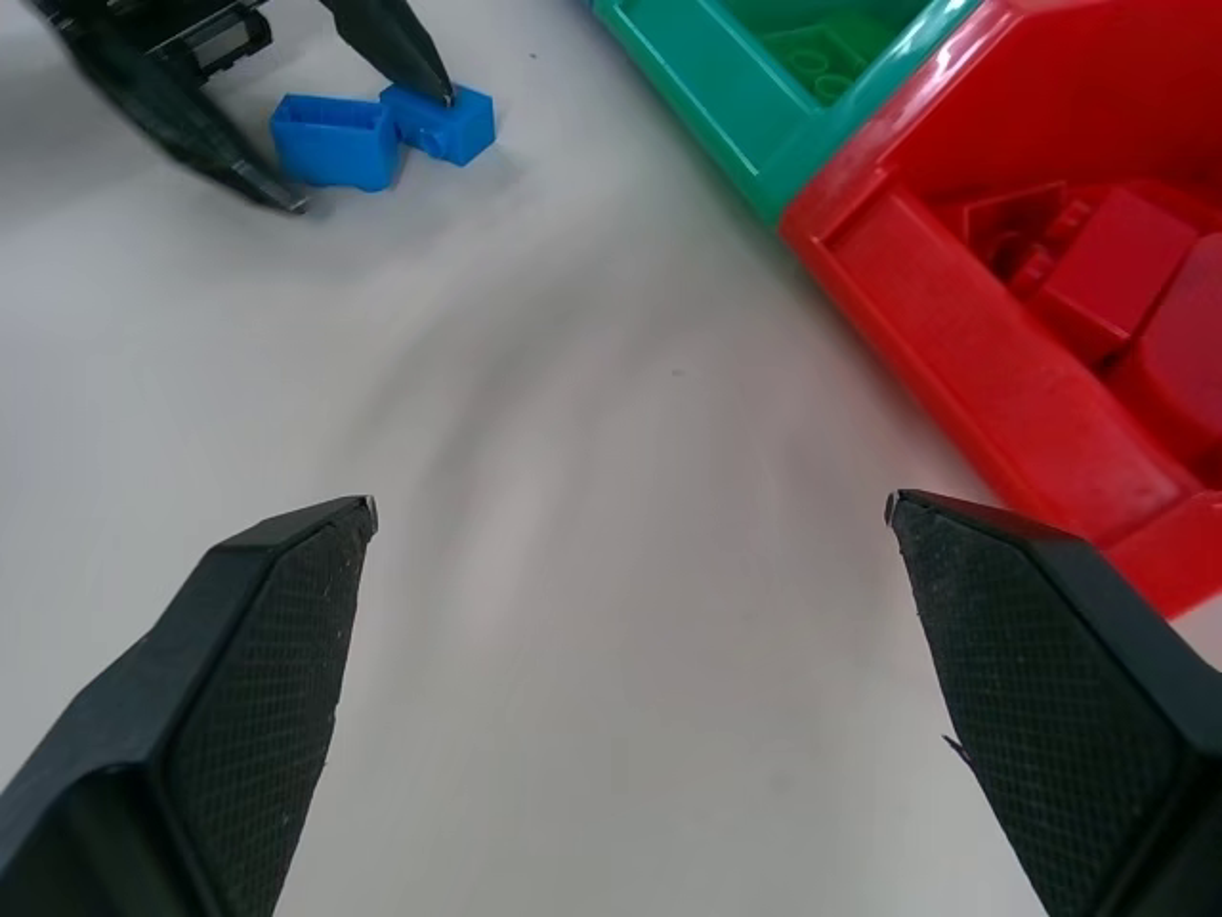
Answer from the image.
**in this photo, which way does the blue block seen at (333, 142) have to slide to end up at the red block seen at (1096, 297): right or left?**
Right

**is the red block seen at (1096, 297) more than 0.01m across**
Yes

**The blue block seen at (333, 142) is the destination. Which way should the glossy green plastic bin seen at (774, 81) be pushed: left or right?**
Left

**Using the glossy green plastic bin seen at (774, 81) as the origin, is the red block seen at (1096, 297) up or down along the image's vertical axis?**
Down

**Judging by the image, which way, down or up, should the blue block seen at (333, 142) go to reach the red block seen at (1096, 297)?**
Down

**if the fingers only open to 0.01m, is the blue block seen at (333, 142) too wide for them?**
Yes

